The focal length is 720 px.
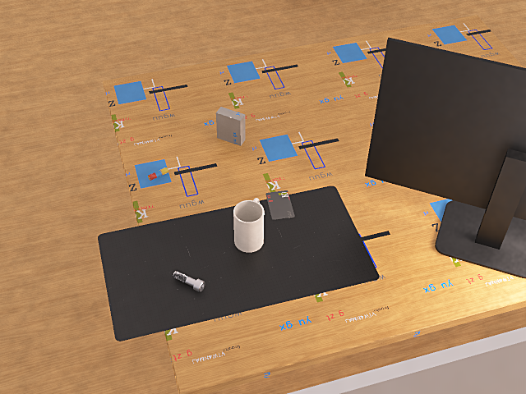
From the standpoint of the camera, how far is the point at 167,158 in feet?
5.88

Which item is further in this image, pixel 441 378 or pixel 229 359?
pixel 229 359

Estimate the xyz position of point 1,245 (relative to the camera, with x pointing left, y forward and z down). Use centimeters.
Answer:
(96.3, 263.0, 17.7)

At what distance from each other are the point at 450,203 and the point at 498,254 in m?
0.17

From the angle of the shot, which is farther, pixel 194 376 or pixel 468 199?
pixel 468 199

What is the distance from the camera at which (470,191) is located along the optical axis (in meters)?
1.54

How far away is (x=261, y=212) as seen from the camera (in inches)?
61.35

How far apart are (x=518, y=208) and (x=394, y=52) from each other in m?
0.45

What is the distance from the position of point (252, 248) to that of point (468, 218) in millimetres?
508

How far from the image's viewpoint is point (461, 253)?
5.203ft

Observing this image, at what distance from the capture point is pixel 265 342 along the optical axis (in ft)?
4.72

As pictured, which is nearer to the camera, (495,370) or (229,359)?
(495,370)

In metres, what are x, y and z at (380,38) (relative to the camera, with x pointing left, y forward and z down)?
(-0.351, 2.144, -0.474)

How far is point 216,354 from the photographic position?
55.95 inches

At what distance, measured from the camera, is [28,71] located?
3.32m

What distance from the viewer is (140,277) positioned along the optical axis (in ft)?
5.07

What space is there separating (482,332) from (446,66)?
132.7 centimetres
